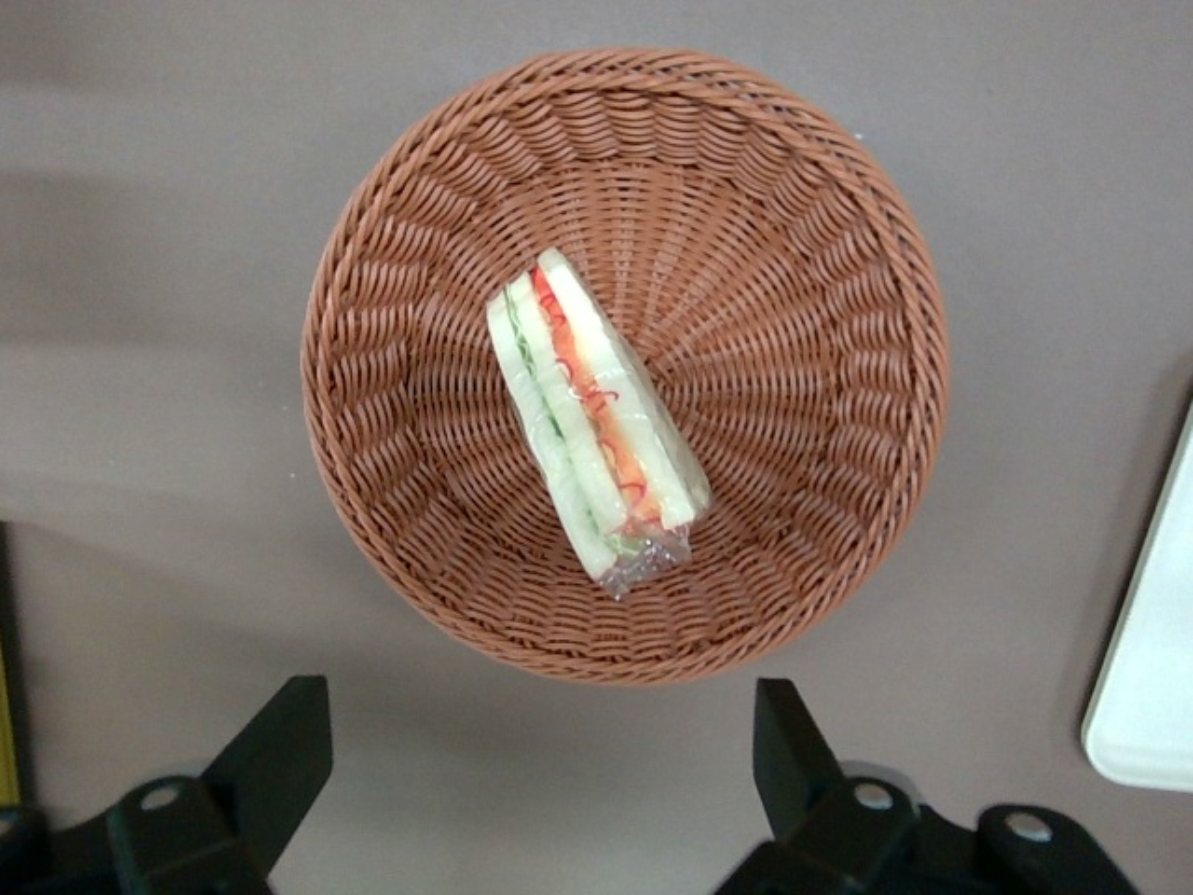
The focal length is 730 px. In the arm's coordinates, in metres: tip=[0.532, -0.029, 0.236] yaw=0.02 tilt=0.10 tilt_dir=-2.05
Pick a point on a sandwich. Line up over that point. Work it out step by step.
Sandwich: pixel (593, 414)
Where the gripper would land: (581, 521)
Error right in the picture ≈ 0.004 m
Error up in the picture ≈ 0.036 m
Picture right, in the arm's axes = (cos(yaw), sin(yaw)) = (cos(0.02), sin(0.02)) = (1.000, 0.020)
Picture up, in the arm's axes = (-sin(yaw), cos(yaw)) = (-0.020, 1.000)
Move = error right × picture right + error up × picture up = 0.004 × (1.000, 0.020) + 0.036 × (-0.020, 1.000) = (0.003, 0.036) m
Goal = tip + move = (0.532, -0.029) + (0.003, 0.036) = (0.535, 0.007) m
Distance to move = √(0.003² + 0.036²) = 0.036 m
Lined up already (within 0.02 m)? 0.036 ≥ 0.02, so no
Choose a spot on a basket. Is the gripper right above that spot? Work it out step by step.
Basket: pixel (819, 224)
Where the gripper would land: (581, 521)
Error right in the picture ≈ 0.102 m
Error up in the picture ≈ 0.110 m
Picture right, in the arm's axes = (cos(yaw), sin(yaw)) = (cos(0.02), sin(0.02)) = (1.000, 0.020)
Picture up, in the arm's axes = (-sin(yaw), cos(yaw)) = (-0.020, 1.000)
Move = error right × picture right + error up × picture up = 0.102 × (1.000, 0.020) + 0.110 × (-0.020, 1.000) = (0.100, 0.112) m
Goal = tip + move = (0.532, -0.029) + (0.100, 0.112) = (0.632, 0.083) m
Distance to move = √(0.100² + 0.112²) = 0.150 m
Lined up (within 0.02 m)? 0.150 ≥ 0.02, so no
